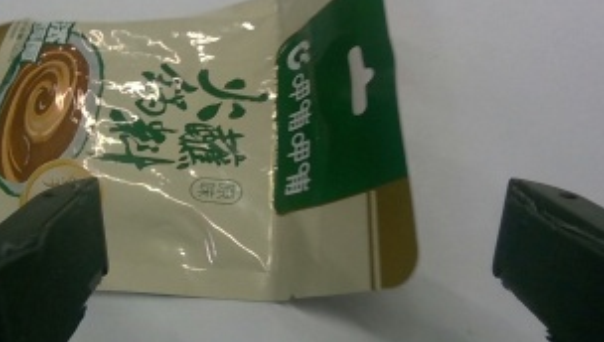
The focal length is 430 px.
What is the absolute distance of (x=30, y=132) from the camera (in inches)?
5.76

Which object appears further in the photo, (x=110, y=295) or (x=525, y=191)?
(x=110, y=295)

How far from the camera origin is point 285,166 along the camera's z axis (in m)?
0.147

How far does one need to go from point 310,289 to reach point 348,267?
0.047ft

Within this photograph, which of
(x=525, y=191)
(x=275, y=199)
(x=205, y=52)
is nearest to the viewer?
(x=525, y=191)

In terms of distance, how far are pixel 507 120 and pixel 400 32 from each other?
55mm

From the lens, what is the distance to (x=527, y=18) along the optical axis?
18.3 centimetres

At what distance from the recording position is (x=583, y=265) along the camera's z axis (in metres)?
0.072

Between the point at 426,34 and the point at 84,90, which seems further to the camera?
the point at 426,34

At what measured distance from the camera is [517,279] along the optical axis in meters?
0.088

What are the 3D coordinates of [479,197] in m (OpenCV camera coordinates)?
(0.058, 0.009, 0.147)

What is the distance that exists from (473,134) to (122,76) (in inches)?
5.15

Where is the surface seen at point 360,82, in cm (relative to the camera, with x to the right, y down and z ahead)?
(1.8, -2.7, 13.5)

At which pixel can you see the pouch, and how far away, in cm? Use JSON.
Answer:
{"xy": [189, 152], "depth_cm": 15.0}

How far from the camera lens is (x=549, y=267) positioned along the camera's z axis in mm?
79

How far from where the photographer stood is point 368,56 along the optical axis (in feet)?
0.444

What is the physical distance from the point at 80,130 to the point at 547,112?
0.545 feet

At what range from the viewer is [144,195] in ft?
0.464
